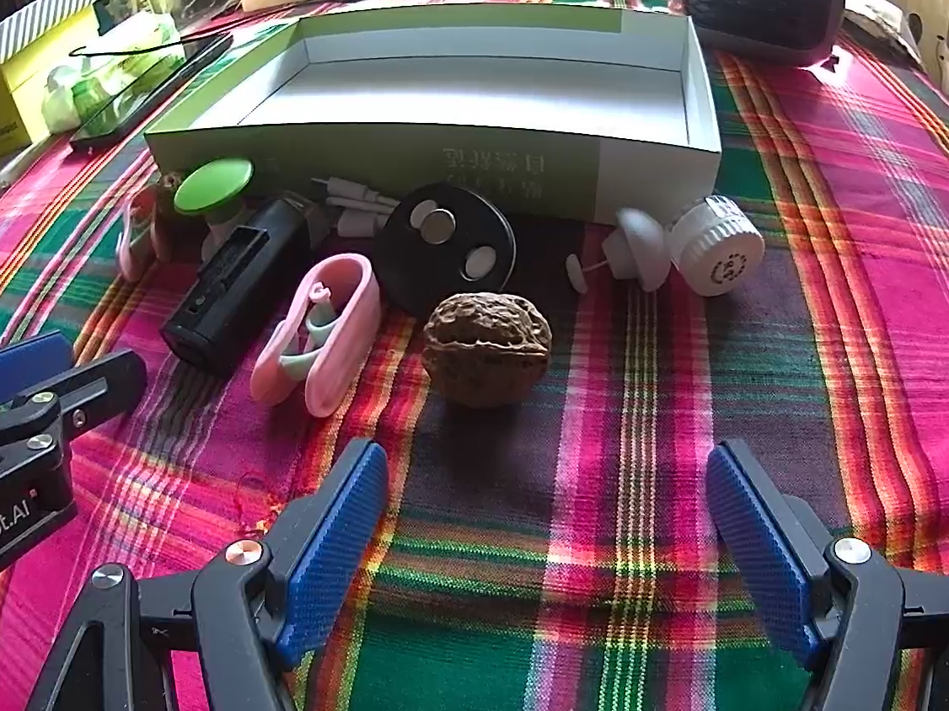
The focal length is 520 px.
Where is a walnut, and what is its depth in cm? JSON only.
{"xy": [487, 345], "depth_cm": 11.5}
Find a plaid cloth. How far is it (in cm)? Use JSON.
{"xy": [548, 658], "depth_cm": 9.1}
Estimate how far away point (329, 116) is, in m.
0.235
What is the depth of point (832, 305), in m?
0.153
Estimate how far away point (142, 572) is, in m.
0.094
